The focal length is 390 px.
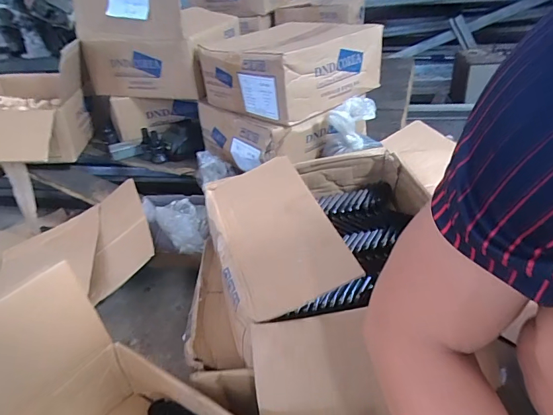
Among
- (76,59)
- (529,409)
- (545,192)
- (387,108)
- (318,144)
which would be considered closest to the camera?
(545,192)

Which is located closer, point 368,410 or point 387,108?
point 368,410

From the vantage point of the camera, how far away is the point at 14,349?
44.0 centimetres

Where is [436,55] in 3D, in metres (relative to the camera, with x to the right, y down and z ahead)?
(0.878, -0.835, 2.158)

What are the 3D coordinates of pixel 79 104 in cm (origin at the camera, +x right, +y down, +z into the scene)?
(-52.7, -27.4, 105.2)

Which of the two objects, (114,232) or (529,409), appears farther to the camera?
(114,232)

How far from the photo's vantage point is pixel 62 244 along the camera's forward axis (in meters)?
0.90

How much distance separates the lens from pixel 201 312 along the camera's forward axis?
59.1 centimetres

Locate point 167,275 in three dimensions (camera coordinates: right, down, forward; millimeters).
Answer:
(-247, 153, 891)

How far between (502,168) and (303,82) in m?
0.61

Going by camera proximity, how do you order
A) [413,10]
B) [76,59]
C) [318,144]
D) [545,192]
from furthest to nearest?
[413,10], [76,59], [318,144], [545,192]

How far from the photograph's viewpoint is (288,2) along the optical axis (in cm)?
148.6

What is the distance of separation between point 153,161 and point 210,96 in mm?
234

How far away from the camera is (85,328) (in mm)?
507

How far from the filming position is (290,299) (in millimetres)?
465

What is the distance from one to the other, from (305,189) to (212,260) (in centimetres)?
22.7

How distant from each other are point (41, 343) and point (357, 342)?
0.37 m

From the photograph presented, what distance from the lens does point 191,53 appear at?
0.92 meters

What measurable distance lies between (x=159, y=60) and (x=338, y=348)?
778mm

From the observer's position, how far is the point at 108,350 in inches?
21.20

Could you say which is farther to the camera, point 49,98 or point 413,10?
point 413,10

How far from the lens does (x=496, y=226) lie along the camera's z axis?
0.21 m

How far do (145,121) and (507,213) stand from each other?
1.04 metres
